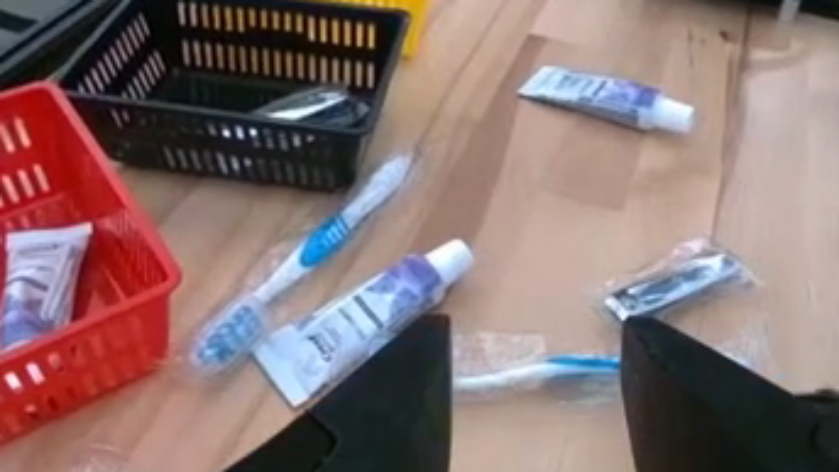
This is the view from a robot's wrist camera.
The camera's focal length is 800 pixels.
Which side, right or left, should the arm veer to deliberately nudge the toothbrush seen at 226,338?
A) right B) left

B

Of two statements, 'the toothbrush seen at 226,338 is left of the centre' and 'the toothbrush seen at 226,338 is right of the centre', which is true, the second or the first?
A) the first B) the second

A

